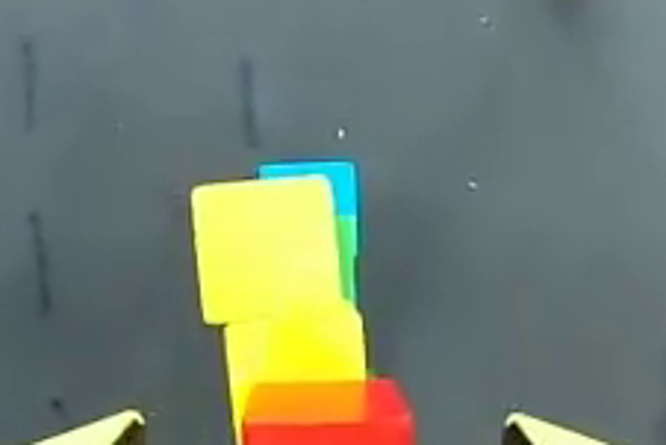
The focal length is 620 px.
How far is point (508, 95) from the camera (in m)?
0.23
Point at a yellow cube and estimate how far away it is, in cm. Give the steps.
Location: (263, 231)
Endpoints: (195, 256), (333, 240)
Span in pixels = √((333 − 195)² + (256 − 240)²) = 139 px
Physical span ≈ 3.0 cm
Distance from the camera = focal length × physical span / span in pixels = 620 × 3.0 / 139 = 13.4 cm
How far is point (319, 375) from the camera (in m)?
0.13
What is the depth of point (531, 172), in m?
0.23
